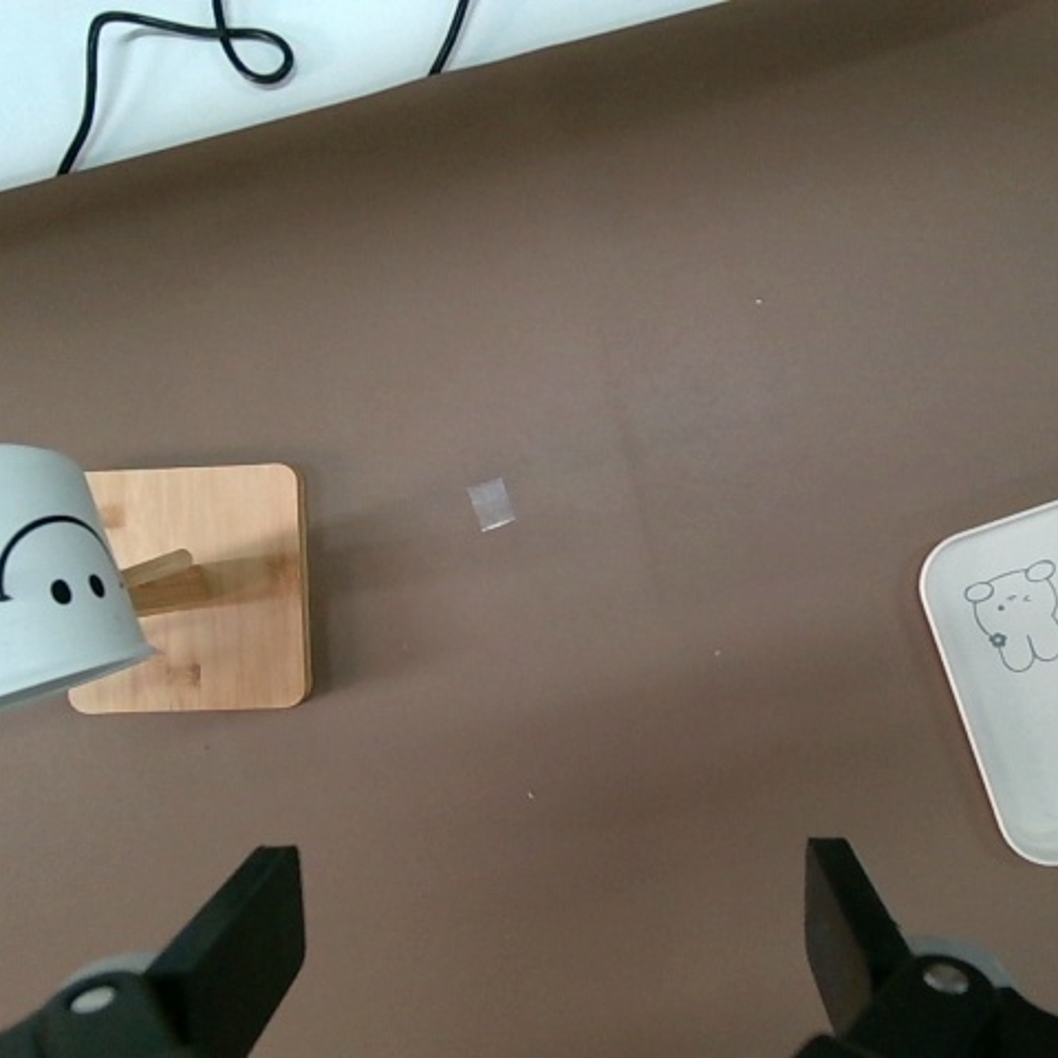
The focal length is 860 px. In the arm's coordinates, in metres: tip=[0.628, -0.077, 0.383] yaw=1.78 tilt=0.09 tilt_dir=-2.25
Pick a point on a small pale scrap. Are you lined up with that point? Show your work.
Small pale scrap: at (490, 497)
Spot straight below the gripper: (632, 623)
Error right in the picture ≈ -0.093 m
Error up in the picture ≈ 0.083 m
Picture right, in the arm's axes = (cos(yaw), sin(yaw)) = (cos(1.78), sin(1.78)) = (-0.208, 0.978)
Picture up, in the arm's axes = (-sin(yaw), cos(yaw)) = (-0.978, -0.208)
Move = error right × picture right + error up × picture up = -0.093 × (-0.208, 0.978) + 0.083 × (-0.978, -0.208) = (-0.062, -0.108) m
Goal = tip + move = (0.628, -0.077) + (-0.062, -0.108) = (0.566, -0.185) m
Length of the move = √((-0.062)² + (-0.108)²) = 0.125 m
Lined up (within 0.02 m)? 0.125 ≥ 0.02, so no
